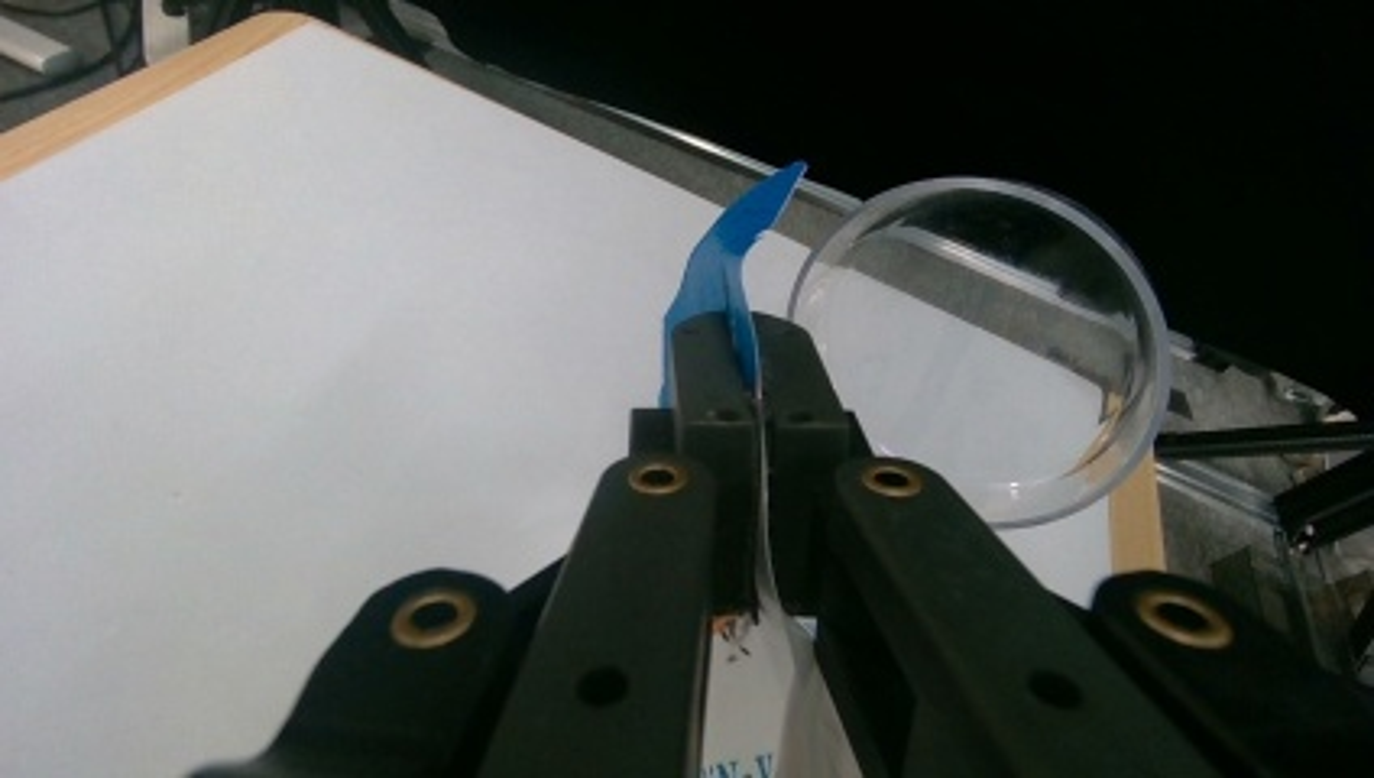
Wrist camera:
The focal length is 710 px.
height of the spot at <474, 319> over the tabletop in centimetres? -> It's 0.0 centimetres up.
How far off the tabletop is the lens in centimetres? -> It's 24.6 centimetres up.
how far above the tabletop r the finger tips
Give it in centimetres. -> The drop is 16.2 centimetres.
